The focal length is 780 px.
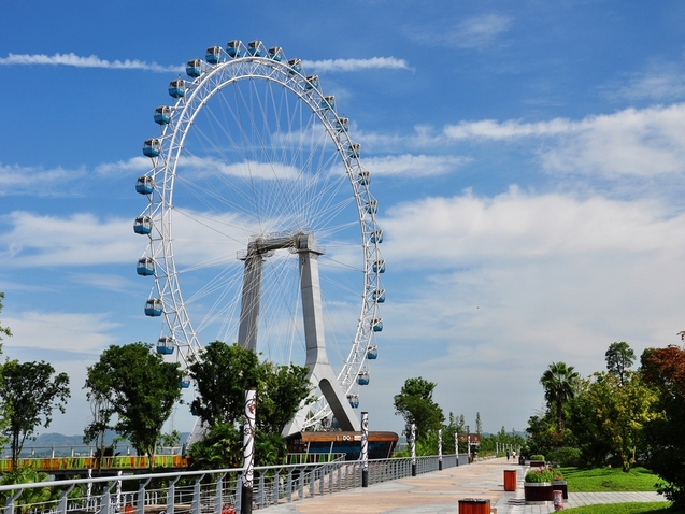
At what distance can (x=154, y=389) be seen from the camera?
55906 millimetres

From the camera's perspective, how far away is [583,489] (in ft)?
93.2

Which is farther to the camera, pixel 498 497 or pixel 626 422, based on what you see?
pixel 626 422

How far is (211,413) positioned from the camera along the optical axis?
47820 millimetres

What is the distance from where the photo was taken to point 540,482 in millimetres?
22880

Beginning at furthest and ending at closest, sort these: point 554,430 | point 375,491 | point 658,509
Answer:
point 554,430 → point 375,491 → point 658,509

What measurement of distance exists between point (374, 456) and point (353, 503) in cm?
4584

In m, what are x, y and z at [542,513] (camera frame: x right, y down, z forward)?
(5.16, 6.62, 20.09)

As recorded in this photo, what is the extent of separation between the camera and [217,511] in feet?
60.6

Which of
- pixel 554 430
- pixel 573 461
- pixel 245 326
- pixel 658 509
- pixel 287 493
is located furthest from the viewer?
pixel 554 430

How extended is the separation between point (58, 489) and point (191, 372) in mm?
10394

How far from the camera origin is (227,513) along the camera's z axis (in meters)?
18.5

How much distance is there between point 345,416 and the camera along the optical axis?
2537 inches

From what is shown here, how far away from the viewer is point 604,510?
18902 mm

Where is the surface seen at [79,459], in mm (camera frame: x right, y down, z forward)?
(-20275, 15601, 60515)

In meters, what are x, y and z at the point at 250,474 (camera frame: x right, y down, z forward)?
(-2.07, 4.87, 17.53)

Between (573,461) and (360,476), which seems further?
(573,461)

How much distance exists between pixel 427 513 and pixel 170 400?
4059 cm

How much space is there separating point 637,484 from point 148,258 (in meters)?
27.5

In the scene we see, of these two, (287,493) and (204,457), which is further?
(204,457)

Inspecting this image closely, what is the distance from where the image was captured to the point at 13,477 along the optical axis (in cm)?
2745

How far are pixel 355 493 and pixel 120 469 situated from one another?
115 feet

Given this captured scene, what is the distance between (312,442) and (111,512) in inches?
1824
